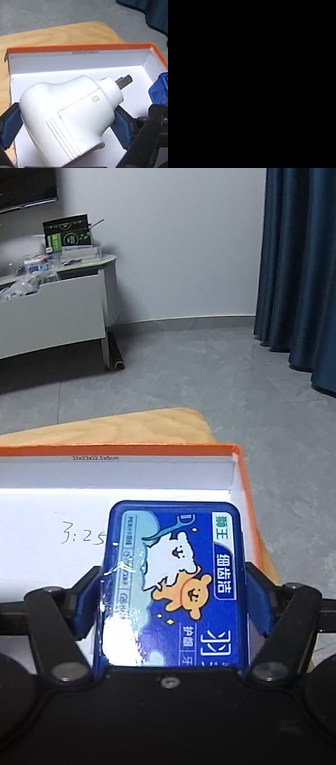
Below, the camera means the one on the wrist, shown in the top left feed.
range to the white plug adapter near 71,121: 11.6 cm
estimated width of the white plug adapter near 71,121: 5.6 cm
